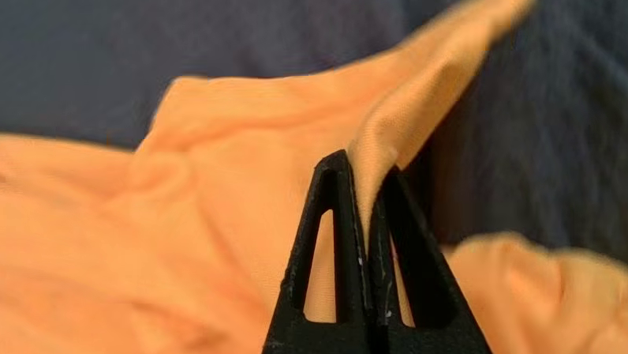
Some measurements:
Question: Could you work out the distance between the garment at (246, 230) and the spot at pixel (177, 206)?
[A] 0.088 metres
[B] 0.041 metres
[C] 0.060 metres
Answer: [B]

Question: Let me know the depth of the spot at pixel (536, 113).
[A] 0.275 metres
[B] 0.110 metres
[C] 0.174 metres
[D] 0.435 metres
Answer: [C]

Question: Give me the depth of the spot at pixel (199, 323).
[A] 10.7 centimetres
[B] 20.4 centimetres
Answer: [B]

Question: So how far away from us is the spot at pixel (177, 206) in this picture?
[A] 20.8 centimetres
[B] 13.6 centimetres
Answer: [A]

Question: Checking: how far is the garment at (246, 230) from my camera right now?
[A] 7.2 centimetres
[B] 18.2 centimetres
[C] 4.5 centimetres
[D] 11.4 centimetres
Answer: [B]

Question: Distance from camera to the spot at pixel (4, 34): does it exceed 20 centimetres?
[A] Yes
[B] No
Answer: [A]

